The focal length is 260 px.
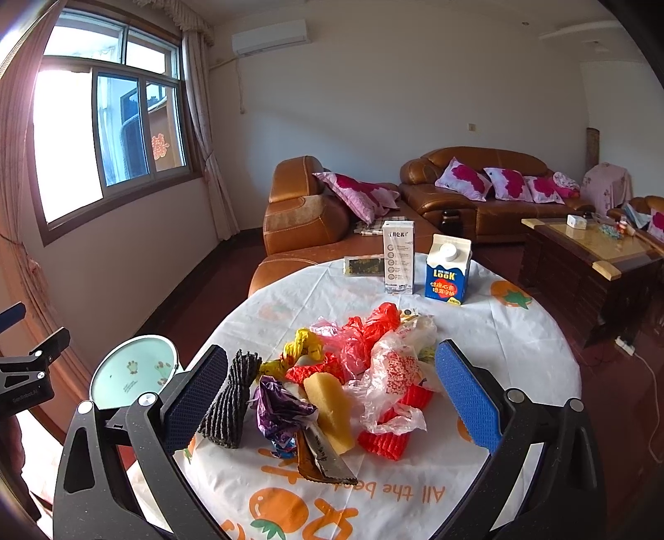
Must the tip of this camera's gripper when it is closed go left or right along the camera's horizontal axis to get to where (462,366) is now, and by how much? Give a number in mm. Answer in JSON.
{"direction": "right", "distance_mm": 50}

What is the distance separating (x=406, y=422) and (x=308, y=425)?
0.082m

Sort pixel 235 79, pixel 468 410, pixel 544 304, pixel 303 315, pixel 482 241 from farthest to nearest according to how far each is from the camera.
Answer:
pixel 235 79 → pixel 482 241 → pixel 544 304 → pixel 303 315 → pixel 468 410

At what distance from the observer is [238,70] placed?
6.725 feet

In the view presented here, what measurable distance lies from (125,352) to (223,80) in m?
2.949

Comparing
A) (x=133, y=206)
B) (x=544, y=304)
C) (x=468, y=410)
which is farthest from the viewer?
(x=133, y=206)

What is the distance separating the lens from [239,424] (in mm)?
225

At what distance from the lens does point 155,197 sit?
157.1 centimetres

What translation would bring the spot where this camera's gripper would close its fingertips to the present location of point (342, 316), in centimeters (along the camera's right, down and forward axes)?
(2.2, 3.8, 30.3)

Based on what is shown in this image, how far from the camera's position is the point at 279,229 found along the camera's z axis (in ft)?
4.353

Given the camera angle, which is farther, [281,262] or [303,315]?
[281,262]

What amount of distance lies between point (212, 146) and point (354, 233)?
1895 millimetres

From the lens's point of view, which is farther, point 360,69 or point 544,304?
point 360,69

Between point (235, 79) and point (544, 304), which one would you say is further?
point (235, 79)

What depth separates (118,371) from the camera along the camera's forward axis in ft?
1.256

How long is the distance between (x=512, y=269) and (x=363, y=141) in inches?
76.22

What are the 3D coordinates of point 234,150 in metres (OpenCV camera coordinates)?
(-1.033, -1.342, 2.449)

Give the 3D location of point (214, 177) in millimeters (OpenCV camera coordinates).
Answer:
(-1164, -977, 2314)

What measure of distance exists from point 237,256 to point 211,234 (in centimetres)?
36.1

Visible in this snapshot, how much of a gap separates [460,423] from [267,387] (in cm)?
21.0

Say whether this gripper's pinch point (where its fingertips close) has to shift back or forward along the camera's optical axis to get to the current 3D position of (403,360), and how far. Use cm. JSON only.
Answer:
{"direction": "forward", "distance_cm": 9.2}

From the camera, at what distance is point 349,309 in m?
0.447

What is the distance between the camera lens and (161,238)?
163.9 cm

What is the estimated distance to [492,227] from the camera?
178.6cm

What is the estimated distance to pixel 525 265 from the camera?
134.5cm

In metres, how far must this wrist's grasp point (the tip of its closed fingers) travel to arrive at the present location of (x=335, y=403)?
0.134

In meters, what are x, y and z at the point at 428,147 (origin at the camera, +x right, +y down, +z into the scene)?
(1.116, -1.394, 2.465)
